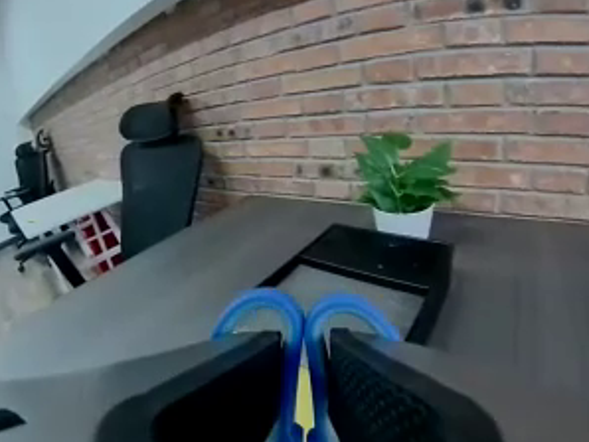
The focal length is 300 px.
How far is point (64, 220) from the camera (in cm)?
96.6
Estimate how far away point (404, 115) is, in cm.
61.7
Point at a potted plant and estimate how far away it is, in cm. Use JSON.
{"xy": [402, 176], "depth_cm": 44.1}
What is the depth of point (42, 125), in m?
2.26
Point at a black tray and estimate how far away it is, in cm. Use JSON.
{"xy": [366, 261], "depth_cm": 38.4}
